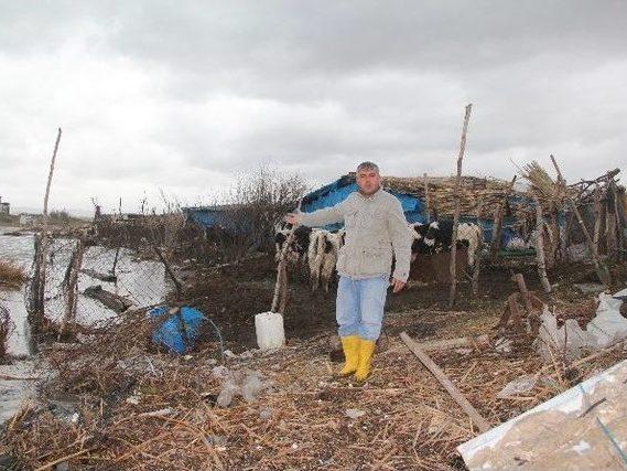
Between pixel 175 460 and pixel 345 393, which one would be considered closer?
pixel 175 460

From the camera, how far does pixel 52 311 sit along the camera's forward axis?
1012 centimetres

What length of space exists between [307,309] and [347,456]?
20.1 feet

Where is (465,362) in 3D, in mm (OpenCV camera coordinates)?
(1373, 1145, 5006)

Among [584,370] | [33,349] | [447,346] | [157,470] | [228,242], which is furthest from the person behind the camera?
[228,242]

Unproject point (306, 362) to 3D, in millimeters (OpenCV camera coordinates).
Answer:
(-68, 1296, 5629)

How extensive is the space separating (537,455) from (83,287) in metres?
12.9

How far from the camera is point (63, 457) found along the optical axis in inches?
142

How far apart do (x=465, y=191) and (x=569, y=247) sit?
8.91 feet

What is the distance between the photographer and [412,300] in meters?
10.2

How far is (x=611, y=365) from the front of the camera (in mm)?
4190

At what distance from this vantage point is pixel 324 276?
11.9m

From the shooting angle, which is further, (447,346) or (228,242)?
(228,242)

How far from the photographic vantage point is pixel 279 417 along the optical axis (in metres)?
4.17

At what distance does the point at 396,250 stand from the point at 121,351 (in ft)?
10.7

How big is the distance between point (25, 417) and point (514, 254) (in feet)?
36.2

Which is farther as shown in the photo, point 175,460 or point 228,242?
point 228,242

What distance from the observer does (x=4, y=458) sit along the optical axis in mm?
3687

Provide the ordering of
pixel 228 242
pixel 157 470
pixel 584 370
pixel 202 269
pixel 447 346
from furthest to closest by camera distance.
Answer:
pixel 228 242
pixel 202 269
pixel 447 346
pixel 584 370
pixel 157 470

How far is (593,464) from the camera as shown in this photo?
2791 mm

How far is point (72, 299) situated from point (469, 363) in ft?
19.4

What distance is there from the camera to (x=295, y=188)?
20.6 m

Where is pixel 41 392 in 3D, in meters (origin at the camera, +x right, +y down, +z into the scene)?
(-2.61, 1.50, 5.21)
